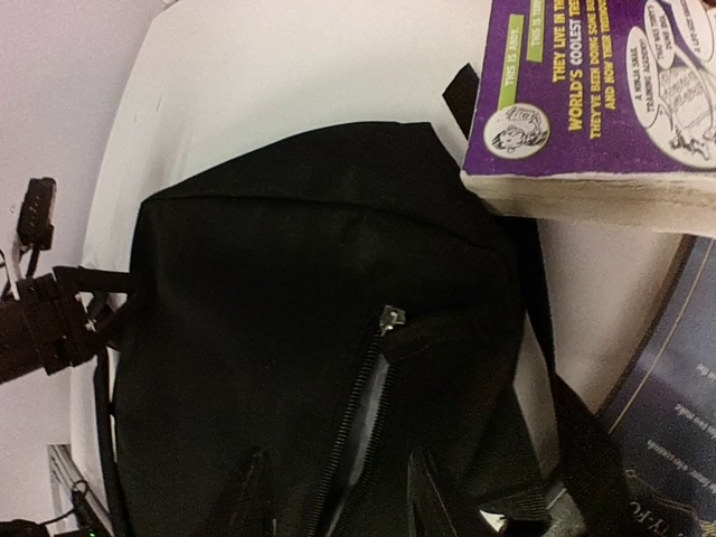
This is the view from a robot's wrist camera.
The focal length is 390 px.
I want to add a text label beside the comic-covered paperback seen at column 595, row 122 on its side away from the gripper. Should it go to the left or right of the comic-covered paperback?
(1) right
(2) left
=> 1
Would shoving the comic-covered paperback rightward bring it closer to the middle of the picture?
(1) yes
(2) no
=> 2
